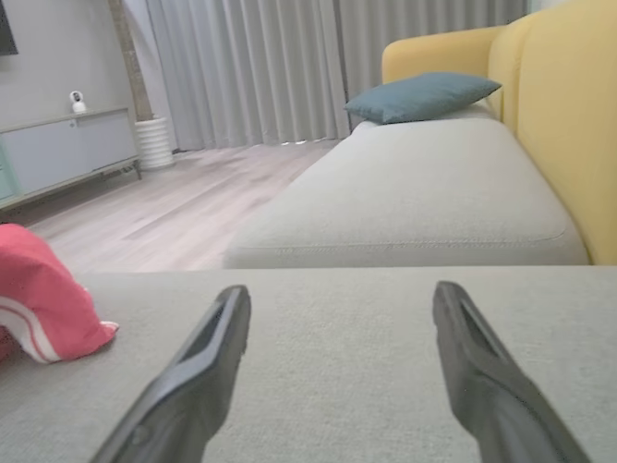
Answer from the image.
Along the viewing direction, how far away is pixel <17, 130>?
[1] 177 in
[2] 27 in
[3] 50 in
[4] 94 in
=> 4
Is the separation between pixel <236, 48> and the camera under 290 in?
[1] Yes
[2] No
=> 1
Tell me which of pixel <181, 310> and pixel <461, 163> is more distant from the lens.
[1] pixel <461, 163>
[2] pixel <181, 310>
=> 1
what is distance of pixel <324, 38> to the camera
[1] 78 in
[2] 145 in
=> 2
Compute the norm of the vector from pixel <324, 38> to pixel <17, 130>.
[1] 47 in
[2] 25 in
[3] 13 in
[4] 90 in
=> 4
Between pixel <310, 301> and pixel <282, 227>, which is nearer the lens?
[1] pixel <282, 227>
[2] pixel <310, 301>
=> 2
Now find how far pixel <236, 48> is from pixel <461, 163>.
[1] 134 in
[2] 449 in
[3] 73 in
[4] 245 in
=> 1
